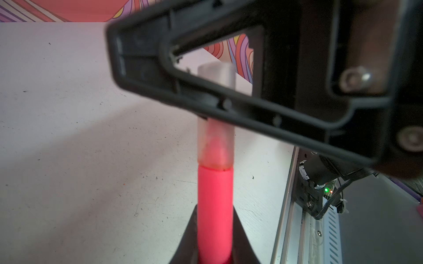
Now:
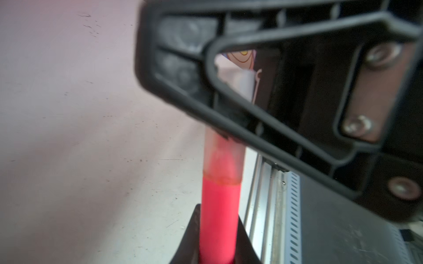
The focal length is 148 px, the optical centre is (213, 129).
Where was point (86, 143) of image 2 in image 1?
[108, 151]
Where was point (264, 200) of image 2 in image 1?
[294, 253]
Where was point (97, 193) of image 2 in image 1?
[105, 207]
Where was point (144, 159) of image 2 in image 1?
[160, 177]
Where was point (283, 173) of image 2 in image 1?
[317, 221]
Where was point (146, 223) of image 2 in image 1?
[150, 256]
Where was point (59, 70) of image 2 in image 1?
[100, 82]
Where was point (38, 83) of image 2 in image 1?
[81, 91]
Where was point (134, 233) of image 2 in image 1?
out of view
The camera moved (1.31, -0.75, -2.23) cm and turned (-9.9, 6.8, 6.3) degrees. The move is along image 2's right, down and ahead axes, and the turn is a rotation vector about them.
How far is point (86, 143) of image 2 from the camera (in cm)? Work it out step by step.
Same point in image 1: (108, 151)
Lens distortion: small
With the camera's turn undone = (108, 151) rotated by (9.9, -6.8, -6.3) degrees = (83, 139)
Parallax in y = 139 − 143 = -4 px, too small to triangulate
Depth ≈ 24.6 cm
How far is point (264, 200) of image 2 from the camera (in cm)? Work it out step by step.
Same point in image 1: (294, 253)
Lens distortion: small, but non-square pixels can throw off triangulation
Depth ≈ 31.8 cm
